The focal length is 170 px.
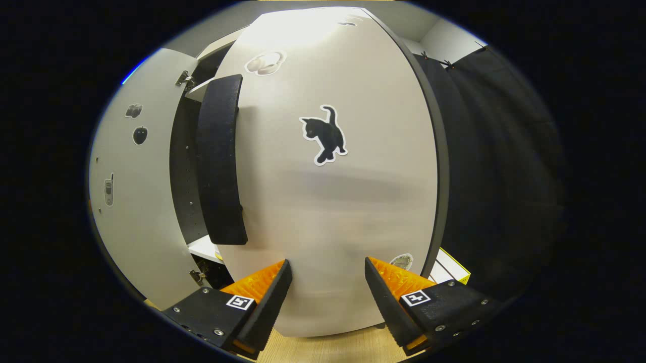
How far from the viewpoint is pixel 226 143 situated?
4.06 inches

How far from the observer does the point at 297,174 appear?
135 millimetres

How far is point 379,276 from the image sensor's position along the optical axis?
10.4 cm

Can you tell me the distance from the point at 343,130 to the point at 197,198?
1.487 feet

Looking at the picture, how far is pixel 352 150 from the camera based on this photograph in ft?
0.452

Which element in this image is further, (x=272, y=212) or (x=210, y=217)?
(x=272, y=212)

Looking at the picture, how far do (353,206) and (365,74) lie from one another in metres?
0.159

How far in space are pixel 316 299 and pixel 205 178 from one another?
19.4cm

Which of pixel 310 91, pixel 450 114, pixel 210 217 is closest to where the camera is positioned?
pixel 210 217

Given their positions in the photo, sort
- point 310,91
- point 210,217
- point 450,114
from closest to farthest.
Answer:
point 210,217 → point 310,91 → point 450,114

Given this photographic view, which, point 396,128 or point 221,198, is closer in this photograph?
point 221,198

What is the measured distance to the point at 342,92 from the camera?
13.0cm

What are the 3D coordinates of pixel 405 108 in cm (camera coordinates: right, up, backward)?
(8.8, 9.5, -13.8)

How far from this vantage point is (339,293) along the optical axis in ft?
0.505

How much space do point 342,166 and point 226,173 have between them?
0.318 ft

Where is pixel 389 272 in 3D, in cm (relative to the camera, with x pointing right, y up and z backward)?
(5.5, -8.3, -10.8)

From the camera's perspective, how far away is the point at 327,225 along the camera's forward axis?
5.63 inches

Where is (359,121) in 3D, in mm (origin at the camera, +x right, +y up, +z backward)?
(32, 67, -135)

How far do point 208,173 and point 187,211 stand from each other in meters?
0.362

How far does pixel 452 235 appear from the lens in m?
0.616

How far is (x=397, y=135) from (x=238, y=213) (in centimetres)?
16.5

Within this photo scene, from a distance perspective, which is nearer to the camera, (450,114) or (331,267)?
(331,267)

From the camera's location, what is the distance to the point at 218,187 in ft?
0.339
